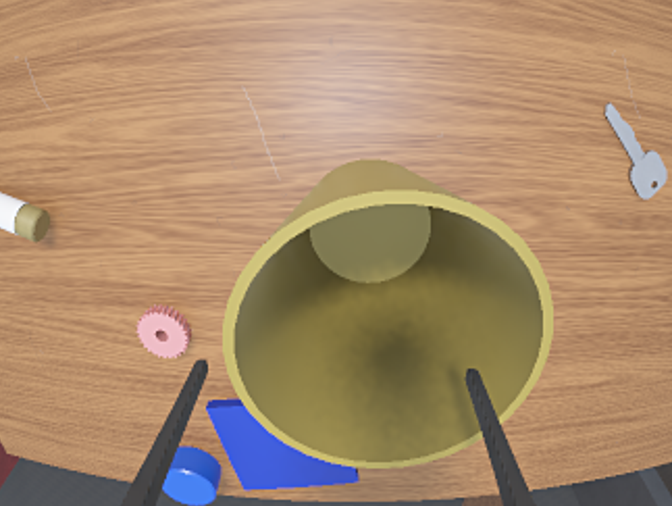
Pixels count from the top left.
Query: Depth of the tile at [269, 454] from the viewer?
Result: 0.254 m.
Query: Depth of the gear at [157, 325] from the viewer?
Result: 0.218 m.
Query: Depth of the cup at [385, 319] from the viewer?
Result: 0.186 m.
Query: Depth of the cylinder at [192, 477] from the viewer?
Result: 0.244 m.
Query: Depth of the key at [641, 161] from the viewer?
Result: 0.186 m.
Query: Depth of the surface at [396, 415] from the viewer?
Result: 0.143 m.
